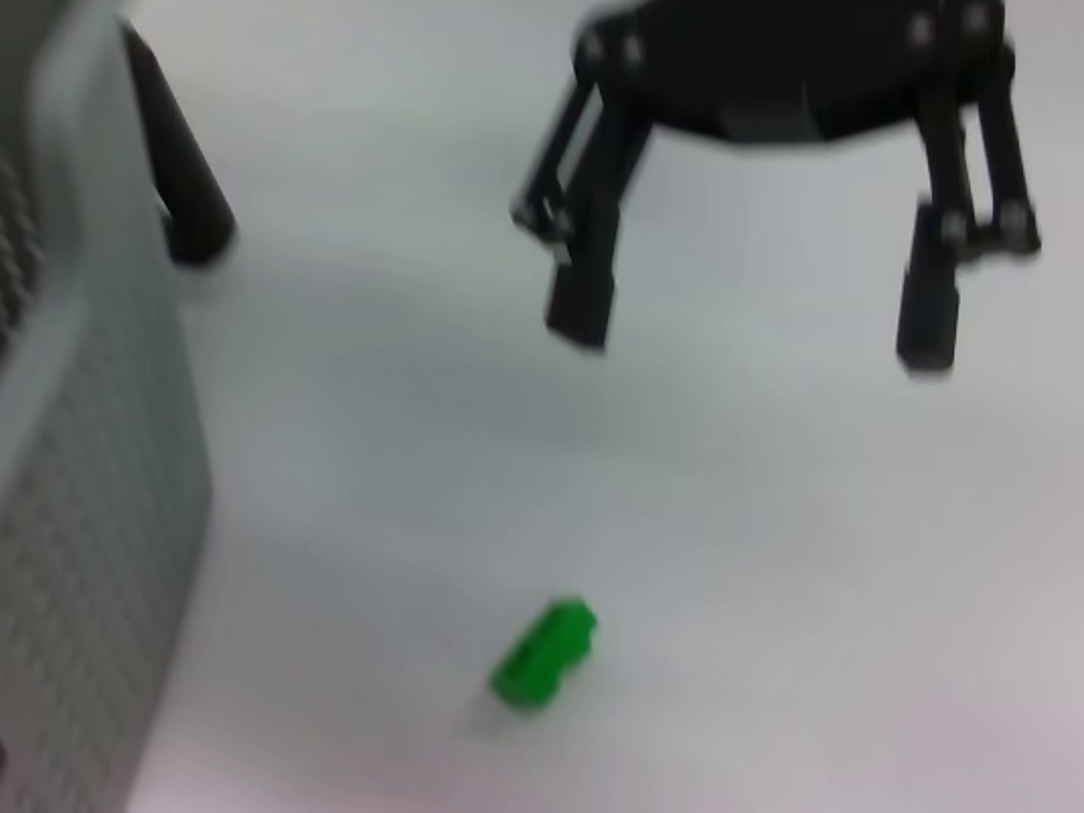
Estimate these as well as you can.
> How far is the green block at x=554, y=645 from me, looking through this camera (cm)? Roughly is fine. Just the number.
33
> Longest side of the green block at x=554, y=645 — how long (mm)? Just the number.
33
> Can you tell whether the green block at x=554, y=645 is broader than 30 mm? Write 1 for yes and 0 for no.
0
